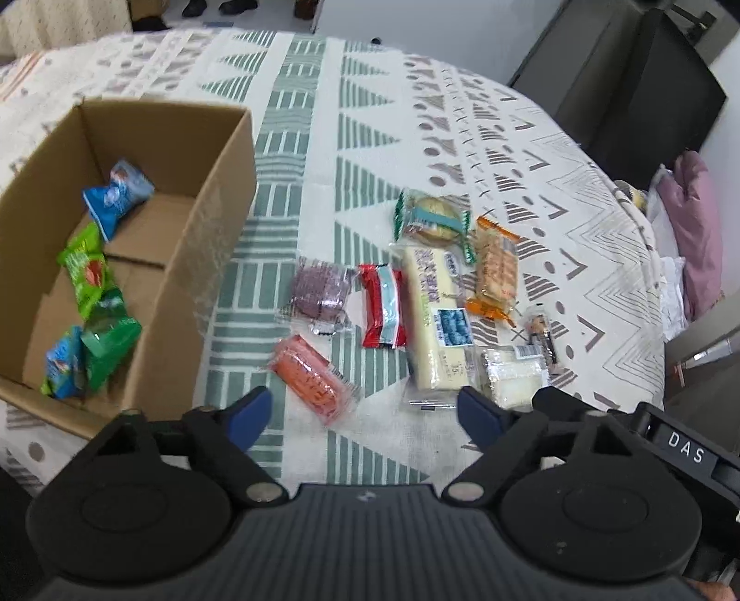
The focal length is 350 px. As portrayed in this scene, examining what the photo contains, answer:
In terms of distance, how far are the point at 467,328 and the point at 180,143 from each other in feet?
0.82

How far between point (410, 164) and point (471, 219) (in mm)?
87

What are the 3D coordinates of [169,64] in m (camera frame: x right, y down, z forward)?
(-0.278, -0.348, 0.337)

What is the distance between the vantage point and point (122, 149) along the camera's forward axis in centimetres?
20.0

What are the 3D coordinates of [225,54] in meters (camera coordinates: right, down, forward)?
(-0.199, -0.366, 0.366)

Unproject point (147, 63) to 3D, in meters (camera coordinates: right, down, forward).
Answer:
(-0.318, -0.360, 0.331)

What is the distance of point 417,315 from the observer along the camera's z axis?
243 millimetres

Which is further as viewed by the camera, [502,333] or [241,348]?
[502,333]

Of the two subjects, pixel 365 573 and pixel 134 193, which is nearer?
pixel 365 573

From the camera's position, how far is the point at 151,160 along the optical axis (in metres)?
0.21

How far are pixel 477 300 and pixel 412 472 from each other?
14.7cm

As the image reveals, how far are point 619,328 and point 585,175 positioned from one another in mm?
229

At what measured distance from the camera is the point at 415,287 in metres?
0.25

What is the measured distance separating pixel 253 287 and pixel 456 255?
17.9 cm

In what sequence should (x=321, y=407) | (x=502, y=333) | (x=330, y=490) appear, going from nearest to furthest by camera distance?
(x=330, y=490)
(x=321, y=407)
(x=502, y=333)

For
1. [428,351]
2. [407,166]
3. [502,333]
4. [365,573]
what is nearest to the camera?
[365,573]

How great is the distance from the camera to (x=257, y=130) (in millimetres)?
315

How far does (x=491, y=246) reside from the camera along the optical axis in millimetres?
295

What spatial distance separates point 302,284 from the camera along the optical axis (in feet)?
0.76

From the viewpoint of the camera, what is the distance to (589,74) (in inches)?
17.08

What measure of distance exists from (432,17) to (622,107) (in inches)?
40.85

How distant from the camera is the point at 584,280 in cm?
34.0

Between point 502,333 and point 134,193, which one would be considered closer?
point 134,193
